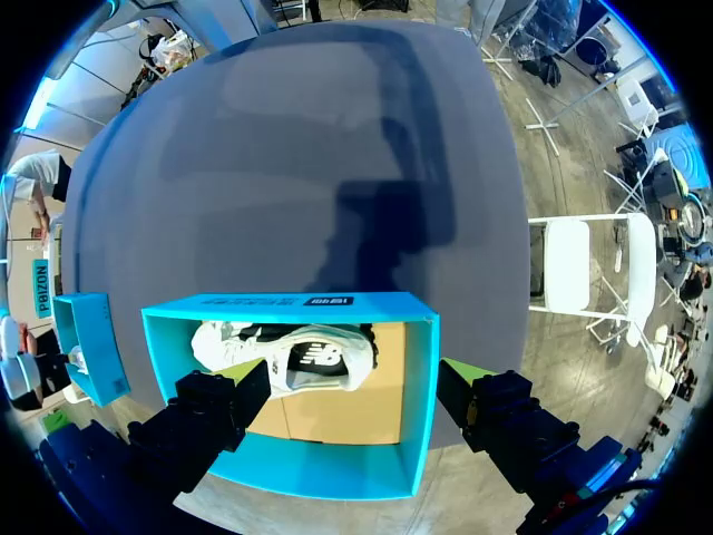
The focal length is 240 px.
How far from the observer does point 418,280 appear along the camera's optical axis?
13.63 inches

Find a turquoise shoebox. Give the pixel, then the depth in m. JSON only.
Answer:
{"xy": [324, 472], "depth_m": 0.288}

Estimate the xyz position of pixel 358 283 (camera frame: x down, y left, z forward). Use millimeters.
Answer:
(16, -5, 349)

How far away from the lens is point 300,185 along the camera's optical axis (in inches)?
13.53

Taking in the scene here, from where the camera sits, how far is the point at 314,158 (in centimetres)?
34.0

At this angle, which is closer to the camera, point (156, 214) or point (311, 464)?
point (311, 464)

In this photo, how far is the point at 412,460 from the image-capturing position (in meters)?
0.252

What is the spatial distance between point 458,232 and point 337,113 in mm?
284

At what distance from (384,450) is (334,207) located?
0.435m

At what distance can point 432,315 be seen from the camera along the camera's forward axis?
20.8 centimetres

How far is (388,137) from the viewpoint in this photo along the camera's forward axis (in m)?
0.335

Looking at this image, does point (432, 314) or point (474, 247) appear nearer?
point (432, 314)

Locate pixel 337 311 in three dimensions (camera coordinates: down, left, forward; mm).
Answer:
(38, 18, 232)

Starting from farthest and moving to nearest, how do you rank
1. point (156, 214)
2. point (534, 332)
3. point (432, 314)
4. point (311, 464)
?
point (534, 332) → point (156, 214) → point (311, 464) → point (432, 314)

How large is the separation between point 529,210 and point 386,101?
4.029 ft

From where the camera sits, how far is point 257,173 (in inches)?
13.58

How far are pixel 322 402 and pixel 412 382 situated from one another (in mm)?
168

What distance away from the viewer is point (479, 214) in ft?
1.106
